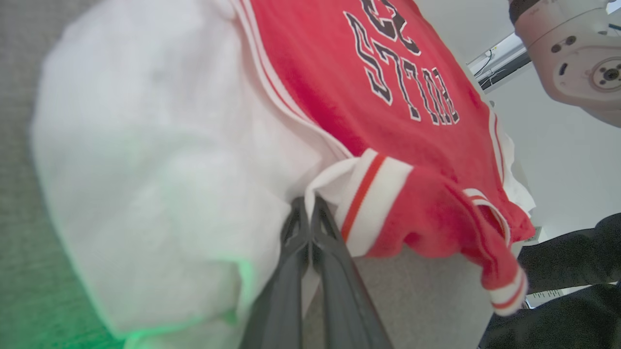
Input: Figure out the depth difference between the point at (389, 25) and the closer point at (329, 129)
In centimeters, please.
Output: 9.7 cm
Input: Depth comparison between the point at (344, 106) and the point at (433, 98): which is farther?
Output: The point at (433, 98)
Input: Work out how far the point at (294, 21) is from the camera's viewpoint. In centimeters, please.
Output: 13.6 cm
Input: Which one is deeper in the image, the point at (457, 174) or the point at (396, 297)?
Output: The point at (457, 174)
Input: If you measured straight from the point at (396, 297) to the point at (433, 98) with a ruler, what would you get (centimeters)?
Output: 18.1 cm
